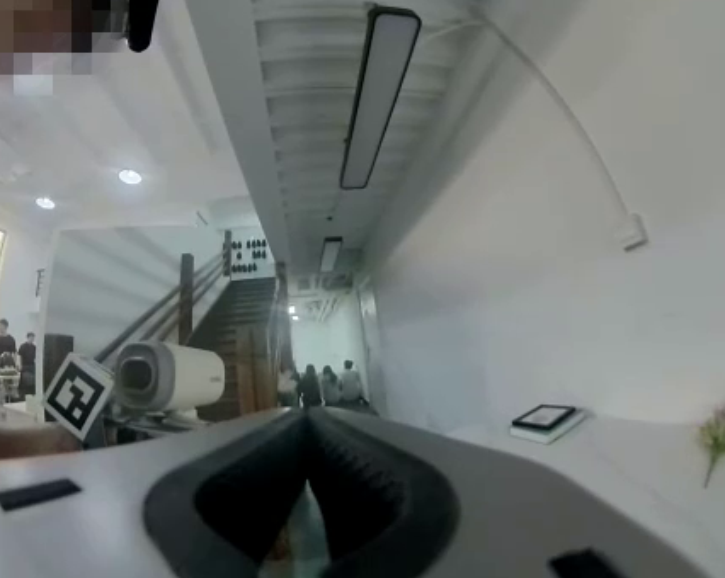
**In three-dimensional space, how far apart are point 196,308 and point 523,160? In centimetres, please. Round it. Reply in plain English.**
Straight-line distance, point 196,308 to point 523,160: 428 cm.

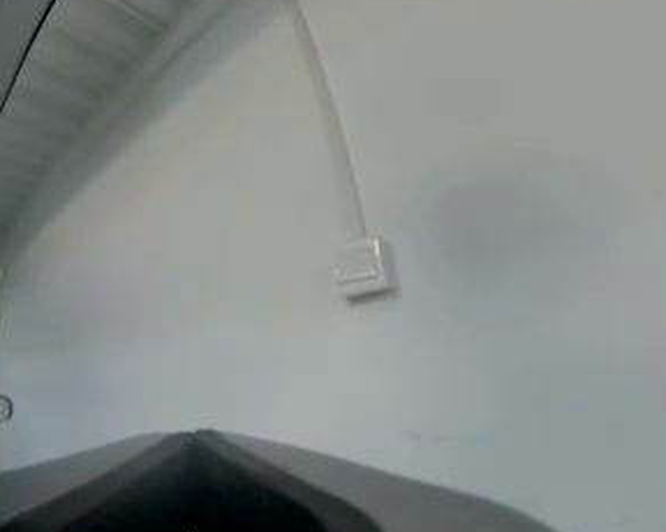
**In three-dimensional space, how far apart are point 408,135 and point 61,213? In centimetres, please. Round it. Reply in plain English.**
Straight-line distance, point 408,135 to point 61,213: 179 cm.

